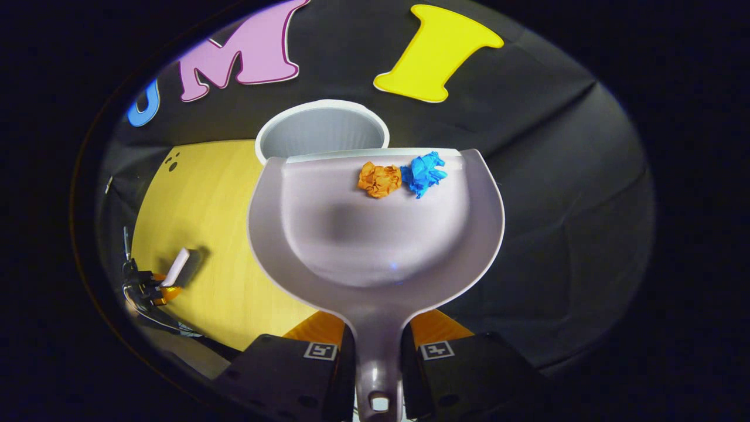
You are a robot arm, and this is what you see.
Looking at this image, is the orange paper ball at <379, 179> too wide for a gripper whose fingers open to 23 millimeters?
yes
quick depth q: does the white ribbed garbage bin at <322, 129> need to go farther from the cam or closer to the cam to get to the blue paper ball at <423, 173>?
closer
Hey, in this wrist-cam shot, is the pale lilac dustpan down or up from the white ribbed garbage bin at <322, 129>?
down
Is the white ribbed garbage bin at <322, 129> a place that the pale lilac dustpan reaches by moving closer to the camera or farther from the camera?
farther
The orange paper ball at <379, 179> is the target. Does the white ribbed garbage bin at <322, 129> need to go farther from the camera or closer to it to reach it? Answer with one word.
closer
